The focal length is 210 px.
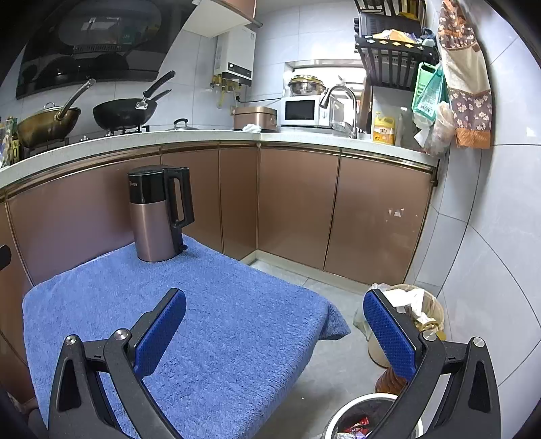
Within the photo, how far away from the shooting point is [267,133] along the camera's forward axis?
1.03 m

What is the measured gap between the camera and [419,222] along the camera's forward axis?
0.79 metres

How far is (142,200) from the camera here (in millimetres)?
434

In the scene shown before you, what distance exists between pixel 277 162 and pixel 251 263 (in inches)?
25.59

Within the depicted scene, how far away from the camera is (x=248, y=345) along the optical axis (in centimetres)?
29.5

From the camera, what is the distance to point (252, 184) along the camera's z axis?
112.8cm

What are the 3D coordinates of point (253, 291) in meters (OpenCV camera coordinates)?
(-0.045, 0.130, 0.426)

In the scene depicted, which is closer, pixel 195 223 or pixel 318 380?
pixel 318 380

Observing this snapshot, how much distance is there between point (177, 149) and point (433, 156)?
96.3 centimetres

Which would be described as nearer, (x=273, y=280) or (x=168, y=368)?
(x=168, y=368)

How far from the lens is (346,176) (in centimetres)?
91.4

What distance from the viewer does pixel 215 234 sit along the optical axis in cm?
98.3

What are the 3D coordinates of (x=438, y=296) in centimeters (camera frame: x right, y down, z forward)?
(70.3, 28.5, 65.5)

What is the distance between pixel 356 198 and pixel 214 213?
0.67 meters

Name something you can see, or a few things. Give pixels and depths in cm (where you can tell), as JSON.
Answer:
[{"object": "white-rimmed bin", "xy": [358, 422]}, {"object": "microwave", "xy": [301, 110], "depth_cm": 138.5}, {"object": "tan waste basket", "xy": [429, 311], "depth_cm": 61.3}, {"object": "blue towel", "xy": [189, 314]}, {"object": "tiled wall", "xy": [490, 236]}]

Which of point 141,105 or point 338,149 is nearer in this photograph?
point 141,105

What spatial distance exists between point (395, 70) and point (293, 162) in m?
0.84

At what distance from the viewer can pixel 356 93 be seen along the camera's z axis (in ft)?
4.03
